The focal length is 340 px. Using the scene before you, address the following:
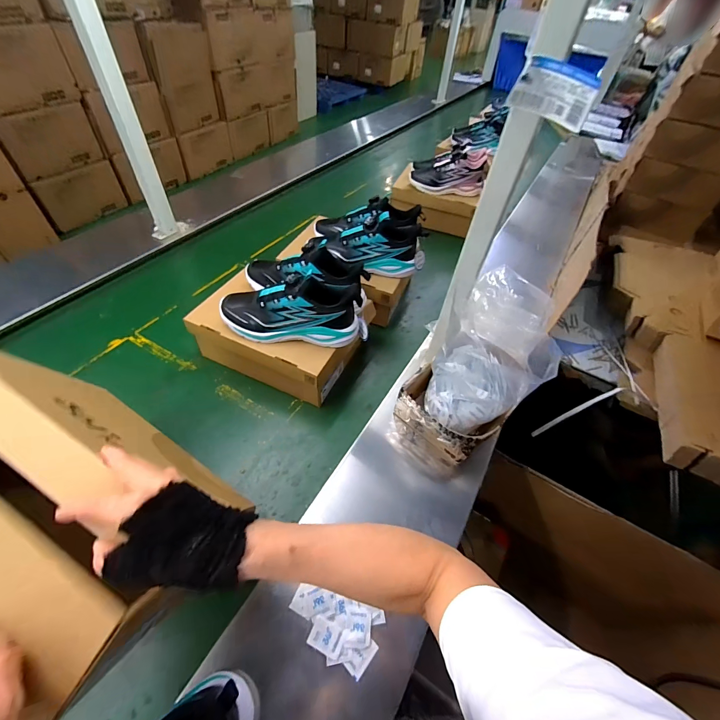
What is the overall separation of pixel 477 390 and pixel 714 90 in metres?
1.313

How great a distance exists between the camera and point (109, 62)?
73.8 cm

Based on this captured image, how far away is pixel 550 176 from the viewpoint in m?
2.182

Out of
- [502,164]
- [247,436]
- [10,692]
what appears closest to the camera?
[10,692]

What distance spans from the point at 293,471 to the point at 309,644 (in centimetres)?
25.2

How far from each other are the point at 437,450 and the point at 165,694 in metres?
0.517

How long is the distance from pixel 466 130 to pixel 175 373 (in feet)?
4.919

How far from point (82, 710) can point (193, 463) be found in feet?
0.994

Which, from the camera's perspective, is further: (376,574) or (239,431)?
(239,431)

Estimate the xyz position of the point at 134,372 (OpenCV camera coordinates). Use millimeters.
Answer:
(-488, 28, 735)

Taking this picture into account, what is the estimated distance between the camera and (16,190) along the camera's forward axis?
1599mm

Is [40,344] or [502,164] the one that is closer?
[502,164]

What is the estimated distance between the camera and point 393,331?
0.909 m

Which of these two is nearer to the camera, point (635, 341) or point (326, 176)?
point (635, 341)

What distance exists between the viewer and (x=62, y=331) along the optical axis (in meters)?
0.766

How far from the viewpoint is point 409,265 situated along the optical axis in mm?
828

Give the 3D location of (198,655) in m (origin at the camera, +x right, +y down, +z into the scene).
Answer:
(-0.217, 0.397, 0.457)

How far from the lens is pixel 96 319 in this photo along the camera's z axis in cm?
83.0

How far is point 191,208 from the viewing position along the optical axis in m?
2.159

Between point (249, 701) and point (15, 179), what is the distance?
7.359 feet

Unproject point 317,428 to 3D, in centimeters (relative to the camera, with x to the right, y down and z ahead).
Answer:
(-8.7, 14.0, 69.2)

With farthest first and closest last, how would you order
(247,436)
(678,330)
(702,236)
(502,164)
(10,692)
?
(702,236) > (678,330) > (247,436) > (502,164) > (10,692)

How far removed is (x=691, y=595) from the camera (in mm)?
731
